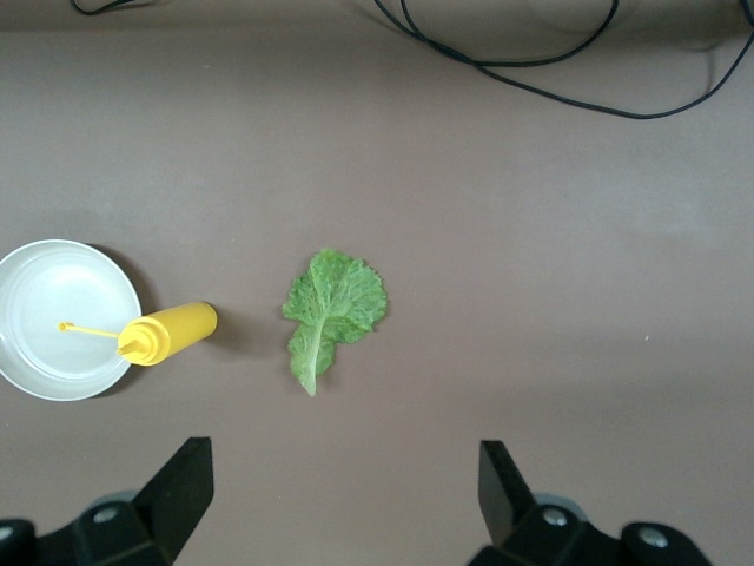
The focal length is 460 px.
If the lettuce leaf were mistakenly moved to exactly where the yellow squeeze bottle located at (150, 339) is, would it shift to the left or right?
left

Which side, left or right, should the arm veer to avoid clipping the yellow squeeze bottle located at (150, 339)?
right

